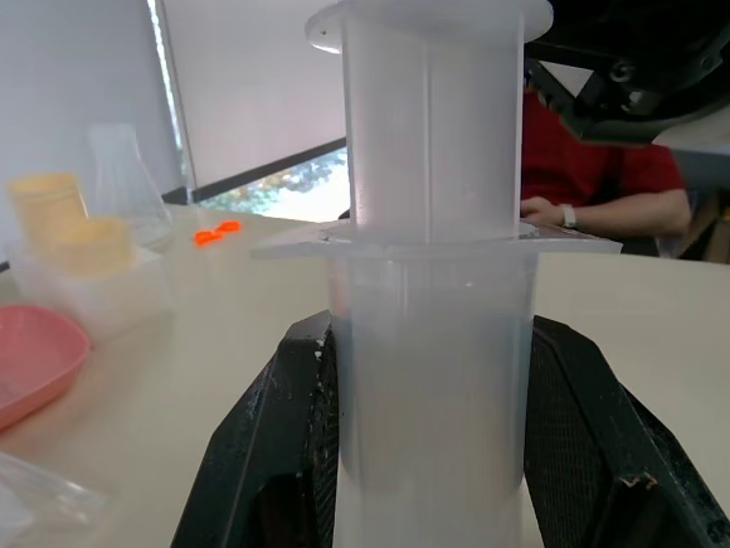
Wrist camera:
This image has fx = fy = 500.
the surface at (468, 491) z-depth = 0.085 m.
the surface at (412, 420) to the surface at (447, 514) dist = 0.020 m.
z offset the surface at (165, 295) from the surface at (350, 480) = 0.372 m.
